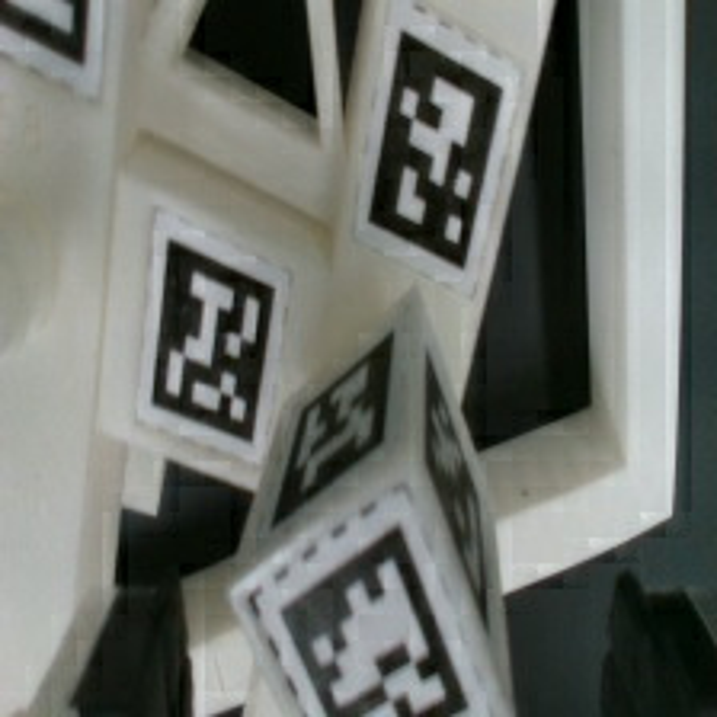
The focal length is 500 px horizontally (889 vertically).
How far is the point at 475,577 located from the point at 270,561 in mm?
29

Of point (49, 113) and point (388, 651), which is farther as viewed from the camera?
point (49, 113)

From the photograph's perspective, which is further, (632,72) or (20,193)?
(632,72)

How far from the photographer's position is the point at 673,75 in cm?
16.5

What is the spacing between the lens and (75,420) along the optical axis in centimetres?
10.0

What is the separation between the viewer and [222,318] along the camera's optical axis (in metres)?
0.098

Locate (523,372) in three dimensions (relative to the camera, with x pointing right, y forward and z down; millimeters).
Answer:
(68, 216, 5)

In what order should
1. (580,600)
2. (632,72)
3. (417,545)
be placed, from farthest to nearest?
(580,600), (632,72), (417,545)

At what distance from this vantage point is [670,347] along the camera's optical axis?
0.602ft

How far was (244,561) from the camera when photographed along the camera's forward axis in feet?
0.231

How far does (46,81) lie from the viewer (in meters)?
0.089

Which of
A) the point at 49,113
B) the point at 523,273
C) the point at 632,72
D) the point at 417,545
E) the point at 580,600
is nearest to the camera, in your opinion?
the point at 417,545

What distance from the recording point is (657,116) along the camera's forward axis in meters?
0.167

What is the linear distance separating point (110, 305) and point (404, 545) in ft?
0.212

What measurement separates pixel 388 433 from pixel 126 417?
0.201ft

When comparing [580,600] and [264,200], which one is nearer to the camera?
[264,200]

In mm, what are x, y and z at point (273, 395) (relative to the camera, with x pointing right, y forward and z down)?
(-18, 102, 5)

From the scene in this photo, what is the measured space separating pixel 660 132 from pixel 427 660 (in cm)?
14.8

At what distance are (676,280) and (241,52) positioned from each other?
15.9 centimetres

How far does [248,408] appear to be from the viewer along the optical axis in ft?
0.337

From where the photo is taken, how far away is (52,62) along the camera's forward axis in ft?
0.288

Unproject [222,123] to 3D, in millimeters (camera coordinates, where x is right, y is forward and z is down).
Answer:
(-26, 94, -24)

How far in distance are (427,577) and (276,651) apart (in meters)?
0.022
